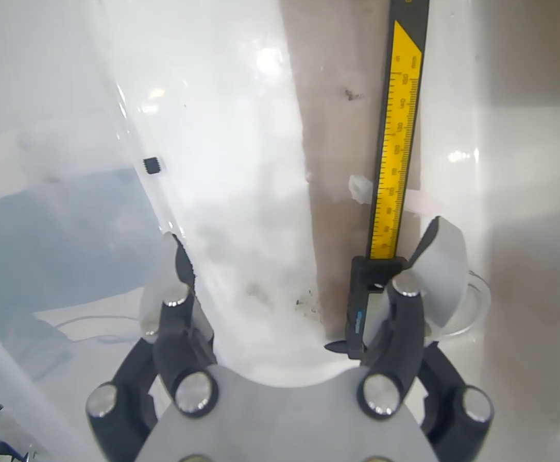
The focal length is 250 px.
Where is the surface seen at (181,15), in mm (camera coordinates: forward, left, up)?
(107, 45, 98)

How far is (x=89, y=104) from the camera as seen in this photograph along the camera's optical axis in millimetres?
125

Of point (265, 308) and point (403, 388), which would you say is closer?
point (403, 388)

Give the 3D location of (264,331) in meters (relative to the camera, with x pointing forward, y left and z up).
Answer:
(0.171, 0.011, -0.069)

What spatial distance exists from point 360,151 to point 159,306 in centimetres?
11.1

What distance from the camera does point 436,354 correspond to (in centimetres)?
7.6

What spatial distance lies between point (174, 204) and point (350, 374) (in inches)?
4.86

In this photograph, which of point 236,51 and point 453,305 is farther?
point 236,51

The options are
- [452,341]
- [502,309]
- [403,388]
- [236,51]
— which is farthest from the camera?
[452,341]

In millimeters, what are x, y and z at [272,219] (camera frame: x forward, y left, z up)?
(140, 4, 6)

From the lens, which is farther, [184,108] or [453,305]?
[184,108]

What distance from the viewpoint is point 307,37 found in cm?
10.6

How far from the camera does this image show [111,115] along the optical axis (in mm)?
126

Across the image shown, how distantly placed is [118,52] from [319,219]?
0.130m

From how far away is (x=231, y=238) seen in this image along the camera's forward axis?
14.7 cm

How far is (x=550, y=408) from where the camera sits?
4.16 inches

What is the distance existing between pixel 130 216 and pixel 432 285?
15.9 centimetres

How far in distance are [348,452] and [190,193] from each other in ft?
0.424

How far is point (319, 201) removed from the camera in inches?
5.26

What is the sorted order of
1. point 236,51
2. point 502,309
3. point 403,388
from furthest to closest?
1. point 502,309
2. point 236,51
3. point 403,388

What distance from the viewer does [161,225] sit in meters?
0.148

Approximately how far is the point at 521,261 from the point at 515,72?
0.298 ft

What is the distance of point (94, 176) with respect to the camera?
0.460 ft
